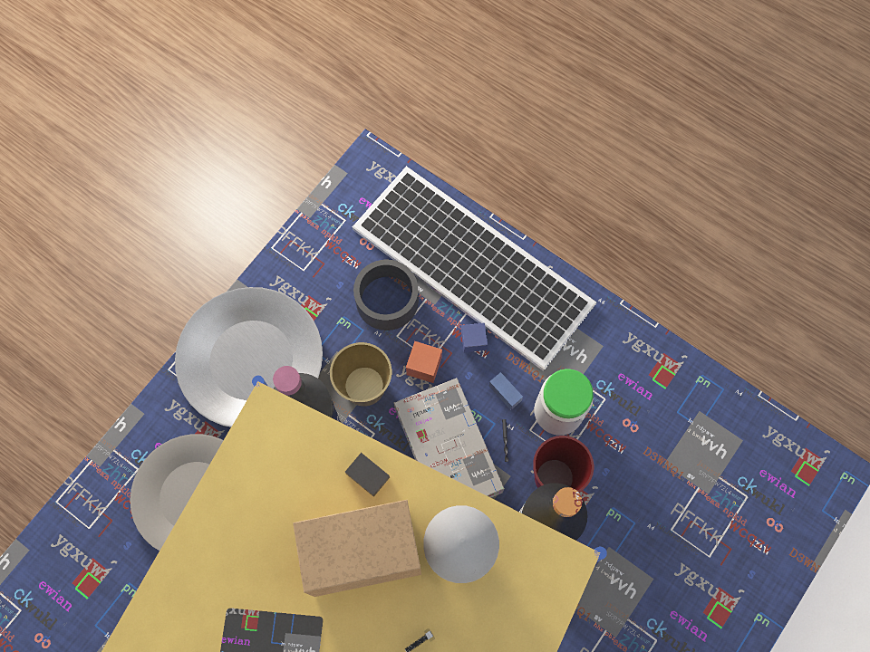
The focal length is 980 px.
Taking depth into account, what's the distance between the jar at pixel (564, 401) and the cup at pixel (563, 463)? [centimetres]
About 13 cm.

Quick one: depth of the jar at pixel (564, 401)? [centimetres]
About 129 cm.

How far into the scene is point (410, 259), counting from the camera? [centimetres]
About 146 cm.

In three-dimensional space, how far apart are point (98, 207) and point (727, 329)? [centimetres]
About 147 cm.

Which one is closer up, point (410, 637) or the cup at pixel (563, 463)?
Point (410, 637).

Point (98, 207): less than 500 cm from camera? Yes or no?
Yes.

Give me the depth of point (179, 451). [centimetres]
About 137 cm.

Estimate the real-world distance between point (652, 101) and point (179, 451). [centimetres]
About 152 cm.

